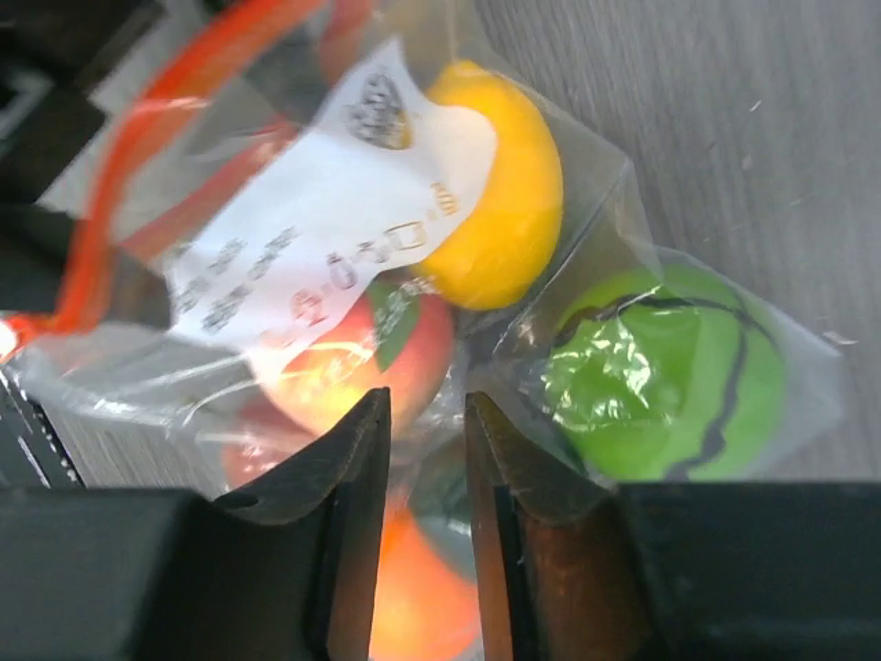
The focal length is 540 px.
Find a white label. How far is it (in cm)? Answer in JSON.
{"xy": [372, 189], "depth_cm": 15.2}
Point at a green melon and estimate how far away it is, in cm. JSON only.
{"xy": [665, 378], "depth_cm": 17.2}
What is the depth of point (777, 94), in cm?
21.4
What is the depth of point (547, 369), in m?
0.197
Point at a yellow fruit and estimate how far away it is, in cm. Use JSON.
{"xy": [485, 267], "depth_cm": 17.9}
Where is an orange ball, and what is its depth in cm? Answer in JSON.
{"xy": [427, 612], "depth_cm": 20.7}
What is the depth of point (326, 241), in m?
0.159
